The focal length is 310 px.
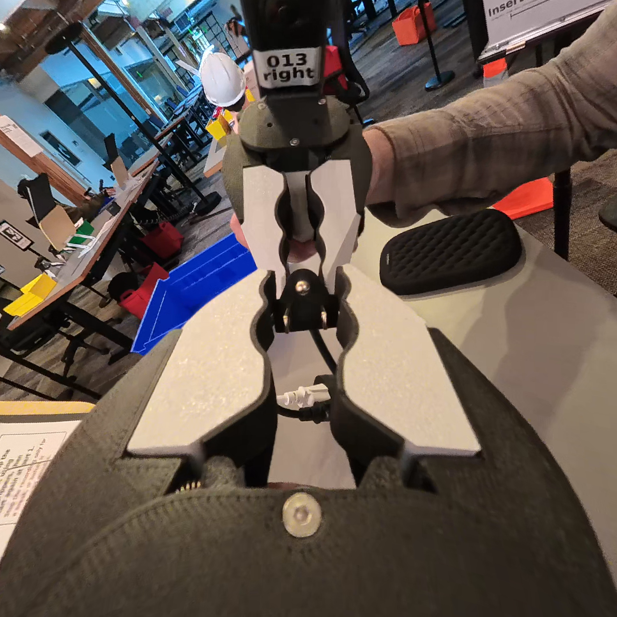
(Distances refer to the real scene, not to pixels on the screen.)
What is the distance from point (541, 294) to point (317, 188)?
31.9cm

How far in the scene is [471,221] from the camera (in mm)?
451

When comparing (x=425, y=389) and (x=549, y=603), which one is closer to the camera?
(x=549, y=603)

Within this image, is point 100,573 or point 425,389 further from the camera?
point 425,389

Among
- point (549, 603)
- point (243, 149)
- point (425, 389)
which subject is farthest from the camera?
point (243, 149)

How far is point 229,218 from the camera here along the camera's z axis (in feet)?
10.752

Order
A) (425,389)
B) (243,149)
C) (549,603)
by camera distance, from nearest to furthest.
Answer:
(549,603) < (425,389) < (243,149)

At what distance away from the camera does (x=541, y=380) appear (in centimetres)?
31.1

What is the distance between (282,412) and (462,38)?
162.54 inches

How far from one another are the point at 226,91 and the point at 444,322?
161.9 cm

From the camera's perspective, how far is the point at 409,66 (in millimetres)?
3259

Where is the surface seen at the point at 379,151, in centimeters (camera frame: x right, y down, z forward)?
(6.0, -13.6, 26.6)

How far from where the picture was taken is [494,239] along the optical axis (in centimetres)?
41.0

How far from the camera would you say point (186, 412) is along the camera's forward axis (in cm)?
6.9

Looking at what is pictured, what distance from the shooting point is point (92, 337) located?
3.257 metres

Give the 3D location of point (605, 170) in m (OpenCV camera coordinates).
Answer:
(1.243, -0.583, 1.309)

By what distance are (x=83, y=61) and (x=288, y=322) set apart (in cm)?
440.0

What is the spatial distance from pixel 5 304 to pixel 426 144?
10.448 ft

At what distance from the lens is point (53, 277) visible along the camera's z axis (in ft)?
7.838

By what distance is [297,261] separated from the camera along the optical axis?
262 mm

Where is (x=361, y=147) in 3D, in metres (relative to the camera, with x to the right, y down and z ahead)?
(0.033, -0.101, 0.193)

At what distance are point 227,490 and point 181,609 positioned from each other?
1.5cm
